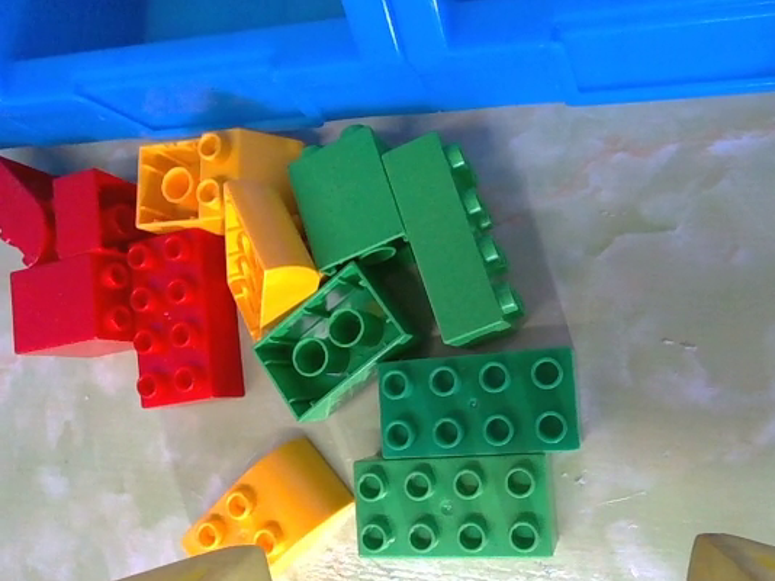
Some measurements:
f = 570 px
- If you nudge a selection box from the small green brick located at (x=508, y=403) to the orange lego located at (x=272, y=273) on this image using arrow keys, do you press right or left?
- left
- Suppose the green lego located at (x=462, y=506) stays put and the orange lego located at (x=272, y=273) is blown toward it. Would the orange lego located at (x=272, y=273) drift to the right in the photo?
- yes
- Which way, left or right, should the small green brick located at (x=508, y=403) be pushed, as seen from the camera, to bring it to the middle of the picture?
- left
- If the photo were read like a map with north at the top, which of the small green brick located at (x=508, y=403) or the green lego located at (x=462, y=506) would be further south?
- the green lego
- Suppose the image is rotated 180 degrees. Which of the orange lego located at (x=272, y=273) or the small green brick located at (x=508, y=403) would end up nearer the bottom edge?
- the orange lego
